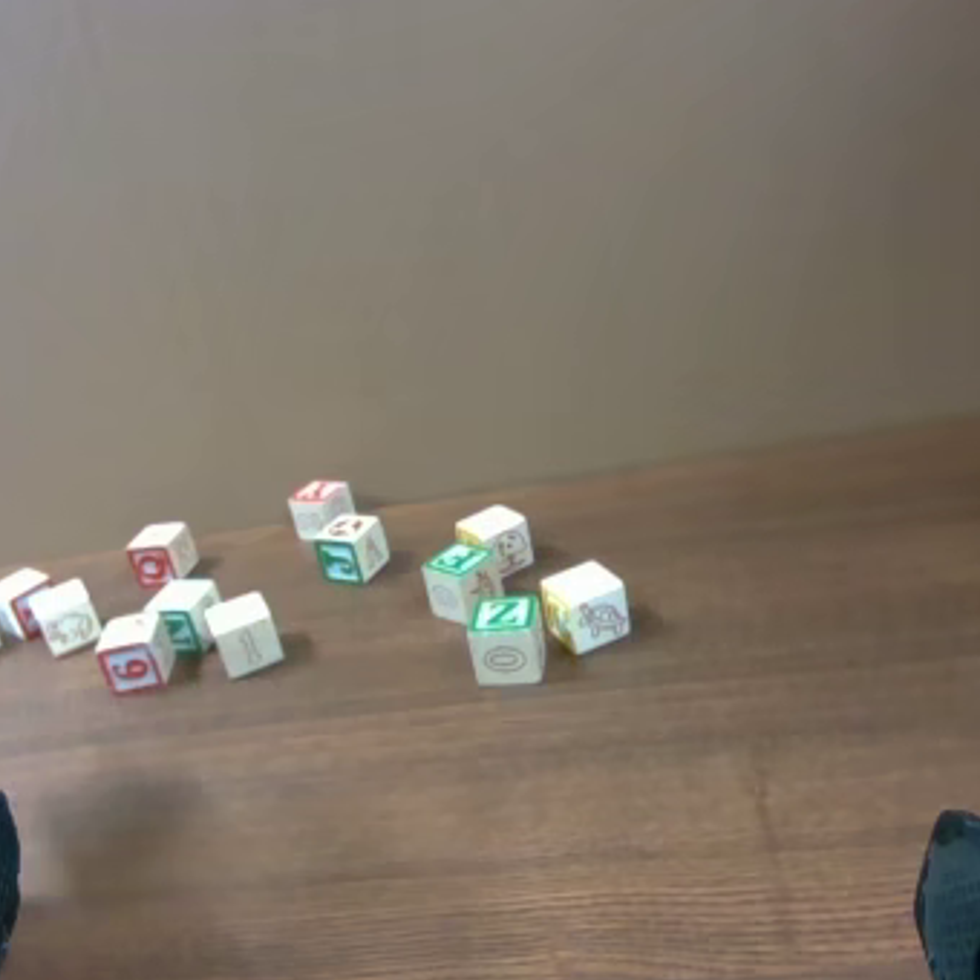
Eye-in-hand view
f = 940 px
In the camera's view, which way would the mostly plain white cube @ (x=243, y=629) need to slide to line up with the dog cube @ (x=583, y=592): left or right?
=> Right.
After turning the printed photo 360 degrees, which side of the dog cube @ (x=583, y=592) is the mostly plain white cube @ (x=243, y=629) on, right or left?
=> Left.
